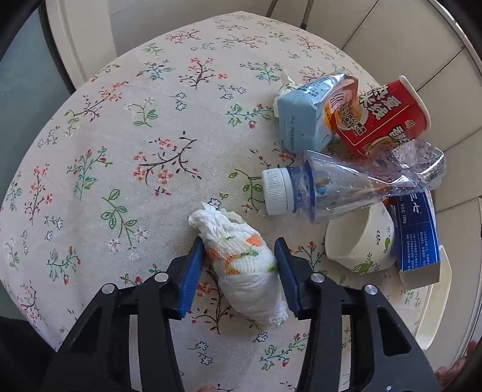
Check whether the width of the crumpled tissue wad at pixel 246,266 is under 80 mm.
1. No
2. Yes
2.
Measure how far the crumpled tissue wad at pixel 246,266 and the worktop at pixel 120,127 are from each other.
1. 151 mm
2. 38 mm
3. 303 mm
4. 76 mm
1.
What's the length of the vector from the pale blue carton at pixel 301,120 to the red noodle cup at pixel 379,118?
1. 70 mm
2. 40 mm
1.
